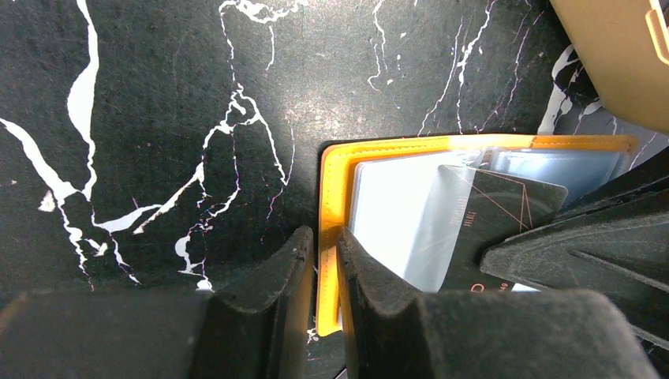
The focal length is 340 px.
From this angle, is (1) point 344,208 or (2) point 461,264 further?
(2) point 461,264

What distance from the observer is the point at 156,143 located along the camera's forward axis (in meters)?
0.113

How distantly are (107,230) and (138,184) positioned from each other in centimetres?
2.1

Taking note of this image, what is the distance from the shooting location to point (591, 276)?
0.467 feet

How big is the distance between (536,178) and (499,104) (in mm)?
43

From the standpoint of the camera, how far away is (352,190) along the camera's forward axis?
14.5 cm

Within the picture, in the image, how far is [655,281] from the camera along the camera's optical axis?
0.128 metres

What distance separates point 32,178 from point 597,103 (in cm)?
24.4

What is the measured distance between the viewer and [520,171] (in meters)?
0.161

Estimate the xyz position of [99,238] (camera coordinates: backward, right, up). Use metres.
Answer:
(-0.121, -0.082, -0.016)

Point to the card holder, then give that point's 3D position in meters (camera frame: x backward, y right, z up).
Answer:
(335,170), at (-0.138, 0.003, 0.009)

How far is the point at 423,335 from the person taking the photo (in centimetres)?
3.4

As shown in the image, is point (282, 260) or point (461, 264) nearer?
point (282, 260)

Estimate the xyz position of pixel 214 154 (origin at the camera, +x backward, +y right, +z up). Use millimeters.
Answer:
(-121, -40, 14)

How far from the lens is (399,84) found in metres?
0.132

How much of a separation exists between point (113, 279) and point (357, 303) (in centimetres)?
10.7

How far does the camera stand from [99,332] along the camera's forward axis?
0.031 metres

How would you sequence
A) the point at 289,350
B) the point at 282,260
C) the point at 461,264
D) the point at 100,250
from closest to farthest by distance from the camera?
1. the point at 289,350
2. the point at 282,260
3. the point at 100,250
4. the point at 461,264
